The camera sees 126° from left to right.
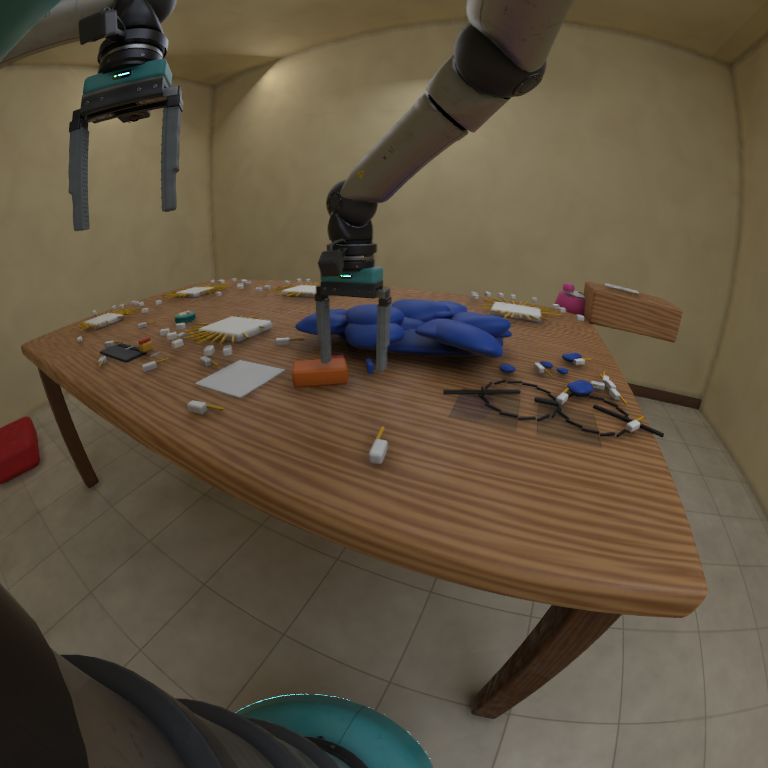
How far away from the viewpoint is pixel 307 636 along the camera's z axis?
0.772m

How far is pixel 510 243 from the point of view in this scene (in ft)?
6.972

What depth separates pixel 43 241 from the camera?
1525 mm

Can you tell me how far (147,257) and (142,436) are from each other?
116.17 inches

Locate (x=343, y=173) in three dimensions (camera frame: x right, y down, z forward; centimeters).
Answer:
(-31.5, -163.6, 236.1)

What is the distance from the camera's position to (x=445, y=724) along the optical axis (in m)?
0.540

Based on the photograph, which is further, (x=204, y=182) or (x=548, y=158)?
(x=204, y=182)

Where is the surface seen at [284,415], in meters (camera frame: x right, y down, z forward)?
(-0.139, 0.044, 0.472)

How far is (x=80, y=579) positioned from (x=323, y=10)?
340.7cm

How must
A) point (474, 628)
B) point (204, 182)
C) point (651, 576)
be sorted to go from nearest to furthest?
point (651, 576) → point (474, 628) → point (204, 182)

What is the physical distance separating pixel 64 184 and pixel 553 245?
3.618m

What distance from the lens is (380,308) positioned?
1.538ft

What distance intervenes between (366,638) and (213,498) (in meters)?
0.828

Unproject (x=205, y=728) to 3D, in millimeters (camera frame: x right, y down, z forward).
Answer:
(-60, 116, 65)

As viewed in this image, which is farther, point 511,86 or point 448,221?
point 448,221

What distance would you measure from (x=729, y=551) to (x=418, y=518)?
5.280ft

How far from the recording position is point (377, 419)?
1.535ft

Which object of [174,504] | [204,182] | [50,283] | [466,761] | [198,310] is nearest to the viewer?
[466,761]

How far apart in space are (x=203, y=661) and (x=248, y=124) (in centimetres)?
372.4

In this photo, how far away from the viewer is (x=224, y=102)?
2418mm

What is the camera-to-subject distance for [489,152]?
6.272 ft

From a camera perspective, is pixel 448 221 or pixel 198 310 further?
pixel 448 221

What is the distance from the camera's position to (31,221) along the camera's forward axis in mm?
1375
